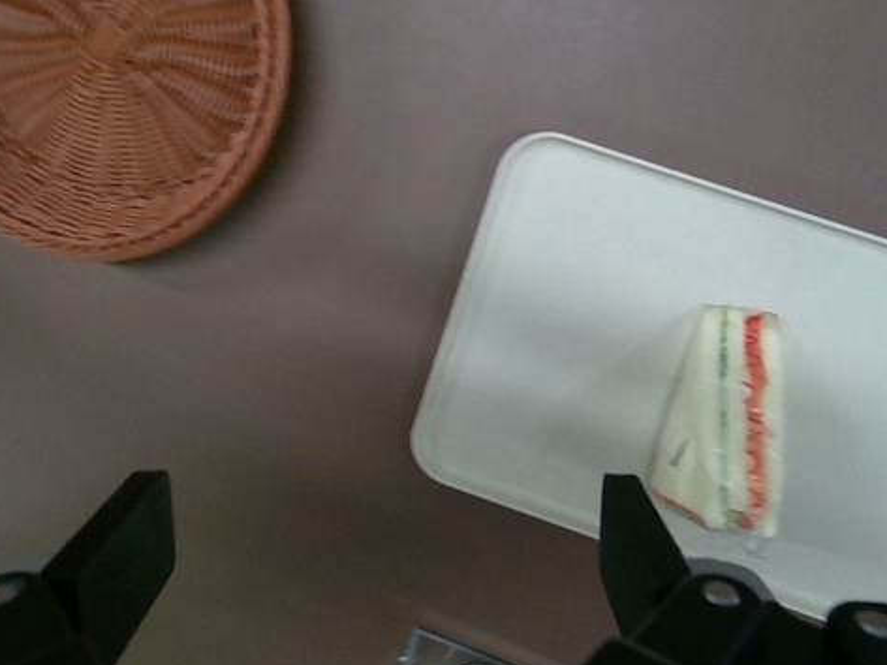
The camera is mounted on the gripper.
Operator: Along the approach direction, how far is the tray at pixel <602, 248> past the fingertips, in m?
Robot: Roughly 0.336 m.
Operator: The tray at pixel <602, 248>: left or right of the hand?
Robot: From what I can see, right.
